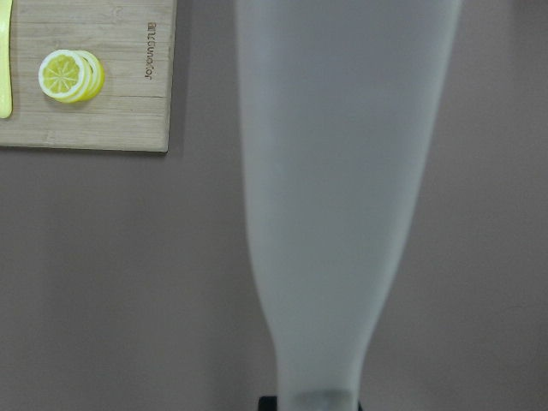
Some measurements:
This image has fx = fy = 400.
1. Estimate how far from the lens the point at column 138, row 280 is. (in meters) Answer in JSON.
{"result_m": 0.486}
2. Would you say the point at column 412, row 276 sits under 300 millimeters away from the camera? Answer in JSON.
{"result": false}
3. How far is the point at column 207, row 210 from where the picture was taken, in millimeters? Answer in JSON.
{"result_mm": 484}
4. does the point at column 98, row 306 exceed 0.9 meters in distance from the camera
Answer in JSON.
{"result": false}
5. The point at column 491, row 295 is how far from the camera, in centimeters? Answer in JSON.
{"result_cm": 45.4}
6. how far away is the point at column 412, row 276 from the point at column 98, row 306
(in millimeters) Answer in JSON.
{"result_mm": 381}
